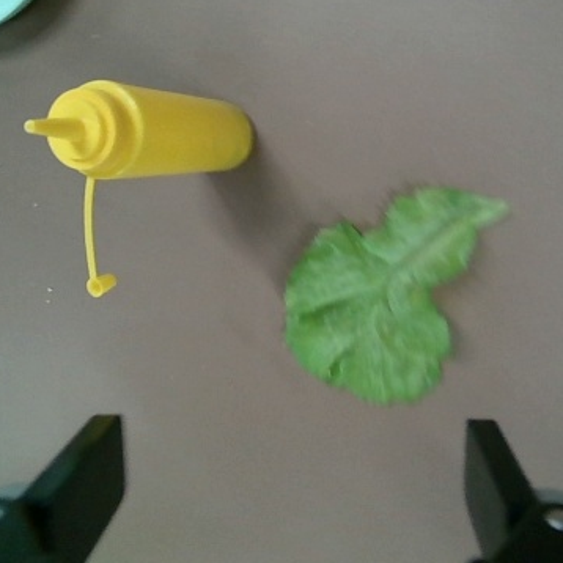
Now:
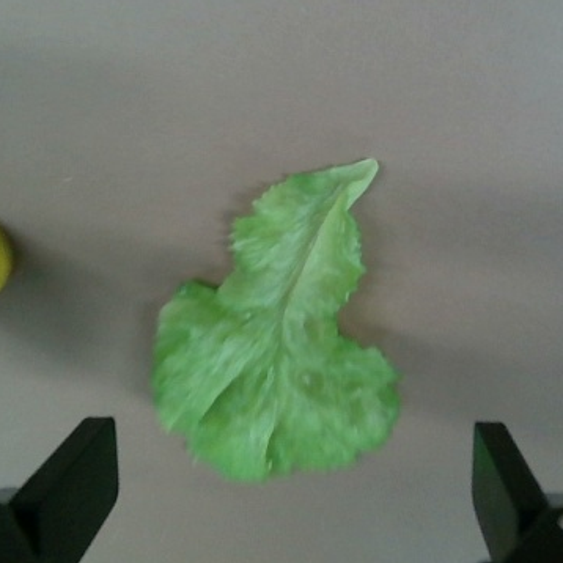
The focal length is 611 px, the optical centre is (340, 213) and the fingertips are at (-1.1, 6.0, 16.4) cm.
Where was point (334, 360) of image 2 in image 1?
[414, 315]
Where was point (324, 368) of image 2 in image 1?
[405, 317]
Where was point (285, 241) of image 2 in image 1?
[422, 226]
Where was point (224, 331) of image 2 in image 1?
[353, 262]
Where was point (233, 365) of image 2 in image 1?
[347, 288]
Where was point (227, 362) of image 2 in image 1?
[344, 283]
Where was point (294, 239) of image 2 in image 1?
[428, 229]
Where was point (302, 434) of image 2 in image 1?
[362, 363]
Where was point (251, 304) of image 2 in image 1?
[379, 255]
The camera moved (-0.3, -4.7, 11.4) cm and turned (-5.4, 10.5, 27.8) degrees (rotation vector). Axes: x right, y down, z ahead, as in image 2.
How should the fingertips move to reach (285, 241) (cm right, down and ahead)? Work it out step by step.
In image 1: (422, 226)
Lens distortion: small
Without the rotation = (422, 226) rotated by (5.4, -10.5, -27.8) degrees = (297, 158)
Disparity in y = 158 − 241 = -83 px
Pixels from centre = 158 − 213 = -55 px
Depth = (focal length × move down − pixels from centre × move ahead) ÷ disparity = (611 × (-4.7) − (-55) × 11.4) ÷ (-83) = (-2871.7 − (-627)) ÷ (-83) = -2244.7 ÷ (-83) = 27.0 cm
Right of the camera = (x − centre x) × depth ÷ focal length = (285 − 340) × 27.0 ÷ 611 = -2.4 cm
Down from the camera = (y − centre y) × depth ÷ focal length = (241 − 213) × 27.0 ÷ 611 = 1.2 cm
Offset = (right, down, depth) − fingertips = (-2.4, 1.2, 27.0) − (-1.1, 6.0, 16.4) = (-1.3, -4.8, 10.6) cm
Between the fingers? no
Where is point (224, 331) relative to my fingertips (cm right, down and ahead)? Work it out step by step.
In image 1: (353, 262)
Lens distortion: small
Without the rotation = (353, 262) rotated by (5.4, -10.5, -27.8) degrees = (252, 222)
Disparity in y = 222 − 331 = -109 px
Pixels from centre = 222 − 213 = 9 px
Depth = (focal length × move down − pixels from centre × move ahead) ÷ disparity = (611 × (-4.7) − 9 × 11.4) ÷ (-109) = (-2871.7 − 102.6) ÷ (-109) = -2974.3 ÷ (-109) = 27.3 cm
Right of the camera = (x − centre x) × depth ÷ focal length = (224 − 340) × 27.3 ÷ 611 = -5.2 cm
Down from the camera = (y − centre y) × depth ÷ focal length = (331 − 213) × 27.3 ÷ 611 = 5.3 cm
Offset = (right, down, depth) − fingertips = (-5.2, 5.3, 27.3) − (-1.1, 6.0, 16.4) = (-4.1, -0.7, 10.9) cm
Between the fingers? no
